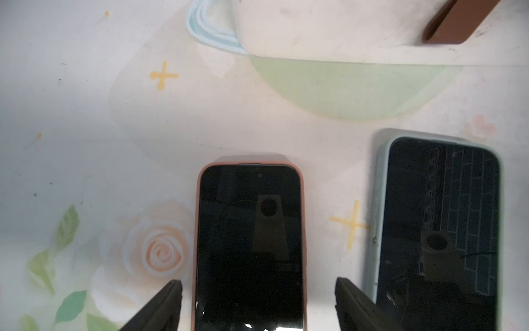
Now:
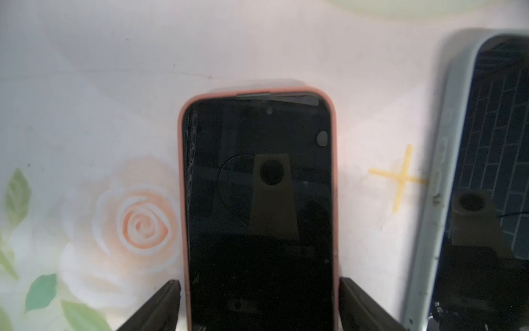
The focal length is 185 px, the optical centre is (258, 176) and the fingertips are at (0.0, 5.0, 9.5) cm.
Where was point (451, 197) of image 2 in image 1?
[383, 238]
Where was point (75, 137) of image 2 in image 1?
[119, 184]
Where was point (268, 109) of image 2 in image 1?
[259, 174]
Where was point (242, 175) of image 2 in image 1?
[239, 217]
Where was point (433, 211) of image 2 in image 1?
[373, 249]
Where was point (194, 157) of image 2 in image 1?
[206, 203]
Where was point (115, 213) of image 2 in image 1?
[141, 242]
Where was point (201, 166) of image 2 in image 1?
[211, 210]
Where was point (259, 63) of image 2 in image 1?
[255, 141]
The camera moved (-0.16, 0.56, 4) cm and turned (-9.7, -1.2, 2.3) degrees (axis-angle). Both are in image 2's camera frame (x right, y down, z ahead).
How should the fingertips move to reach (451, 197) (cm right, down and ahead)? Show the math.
Same point in image 1: (383, 238)
Lens distortion: small
With the camera's turn undone = (383, 238) rotated by (9.7, 1.2, -2.3) degrees = (385, 200)
Shift in x = 385 - 451 = -66 px
Pixels from centre = 385 - 258 = 127 px
Depth = (focal length · move right - pixels from centre · move ahead) / shift = (185 · (-0.16) - 127 · 4) / (-66) = (-29.6 - 508) / (-66) = -537.6 / (-66) = 8.1 cm
Right of the camera = (x - centre x) · depth / focal length = (451 - 258) · 8.1 / 185 = 8.5 cm
Down from the camera = (y - centre y) · depth / focal length = (197 - 176) · 8.1 / 185 = 0.9 cm
From the fingertips = (right, down, depth) - fingertips = (8.5, 0.9, 8.1) - (0.0, 5.0, 9.5) = (8.5, -4.1, -1.4) cm
Is that point where the fingertips would close? no
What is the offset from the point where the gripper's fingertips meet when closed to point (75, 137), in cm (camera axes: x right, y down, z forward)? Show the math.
Same point in image 1: (119, 184)
Lens distortion: small
With the camera's turn undone = (119, 184) rotated by (9.7, 1.2, -2.3) degrees = (124, 158)
Shift in x = 124 - 75 = 49 px
Pixels from centre = 124 - 258 = -134 px
Depth = (focal length · move right - pixels from centre · move ahead) / shift = (185 · (-0.16) - (-134) · 4) / 49 = (-29.6 - (-536)) / 49 = 506.4 / 49 = 10.3 cm
Right of the camera = (x - centre x) · depth / focal length = (75 - 258) · 10.3 / 185 = -10.2 cm
Down from the camera = (y - centre y) · depth / focal length = (137 - 176) · 10.3 / 185 = -2.2 cm
From the fingertips = (right, down, depth) - fingertips = (-10.2, -2.2, 10.3) - (0.0, 5.0, 9.5) = (-10.2, -7.2, 0.8) cm
Is that point where the fingertips would close? no
